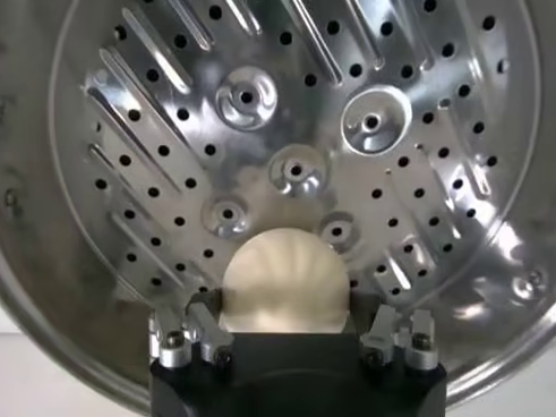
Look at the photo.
Query: What's the depth of the perforated tray at pixel (287, 136) in this frame?
a: 0.063 meters
b: 0.218 meters
c: 0.117 meters
Result: b: 0.218 meters
Query: What is the distance between the camera and the point at (528, 151)?
a: 0.026 meters
b: 0.110 meters
c: 0.054 meters
d: 0.227 meters
Result: d: 0.227 meters
Query: How far is the point at (91, 384) to the perforated tray at pixel (287, 136)?
a: 0.177 meters
b: 0.098 meters
Result: a: 0.177 meters
Query: How far away does the point at (172, 292) sit from the point where this was shot?
a: 0.142 meters
b: 0.268 meters
Result: b: 0.268 meters
